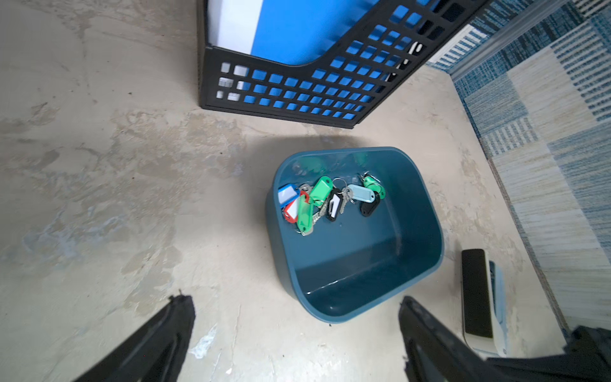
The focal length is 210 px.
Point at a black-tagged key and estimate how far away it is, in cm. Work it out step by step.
Location: (336, 196)
Opposite edges: (330, 220), (337, 188)
Apparent size = √((337 − 330)² + (220 − 188)²) = 33 px
Real size ≈ 4.7 cm
Depth = focal length × real size ÷ apparent size = 210 × 4.7 ÷ 33 = 29.9 cm
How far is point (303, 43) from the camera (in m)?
0.234
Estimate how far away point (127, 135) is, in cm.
22.8
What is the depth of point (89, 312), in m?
0.175
